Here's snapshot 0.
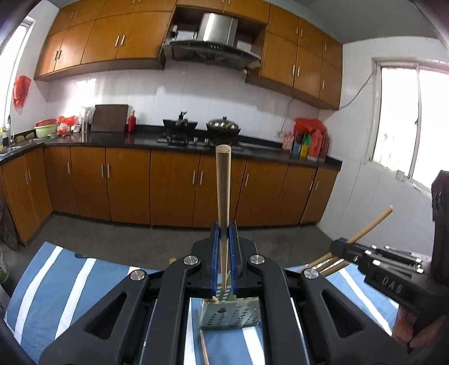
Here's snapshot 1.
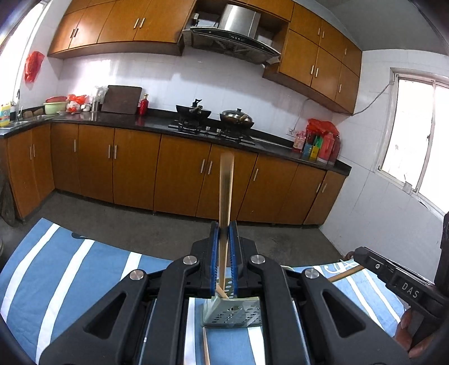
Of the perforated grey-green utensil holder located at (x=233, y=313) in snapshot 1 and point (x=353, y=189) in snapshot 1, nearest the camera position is the perforated grey-green utensil holder located at (x=233, y=313) in snapshot 1.
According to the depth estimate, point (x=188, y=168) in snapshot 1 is 4.2 ft from the camera.
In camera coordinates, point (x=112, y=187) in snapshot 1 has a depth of 4.0 ft.
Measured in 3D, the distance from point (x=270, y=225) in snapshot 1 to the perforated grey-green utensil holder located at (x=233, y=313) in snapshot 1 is 5.3 ft.
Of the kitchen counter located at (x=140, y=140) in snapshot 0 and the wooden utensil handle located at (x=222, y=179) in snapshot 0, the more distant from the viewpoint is the kitchen counter.
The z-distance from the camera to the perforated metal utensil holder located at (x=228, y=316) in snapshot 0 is 0.8 ft.
